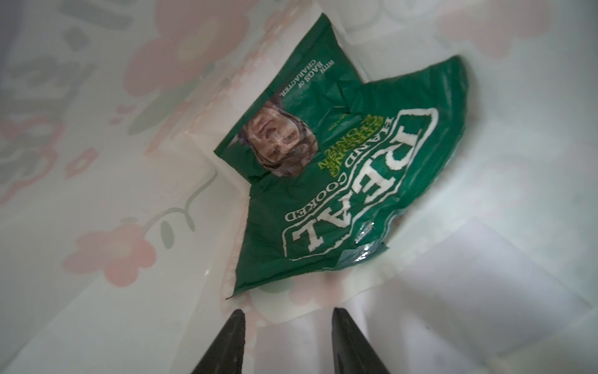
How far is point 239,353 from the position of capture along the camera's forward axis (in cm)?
8.0

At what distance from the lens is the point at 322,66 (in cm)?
15.7

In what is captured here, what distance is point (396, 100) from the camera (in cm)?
13.1

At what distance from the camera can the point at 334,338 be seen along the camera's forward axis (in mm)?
86

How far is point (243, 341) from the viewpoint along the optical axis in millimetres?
86

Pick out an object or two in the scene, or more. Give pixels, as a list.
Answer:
- REAL crisp bag (339, 181)

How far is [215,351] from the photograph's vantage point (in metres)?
0.07
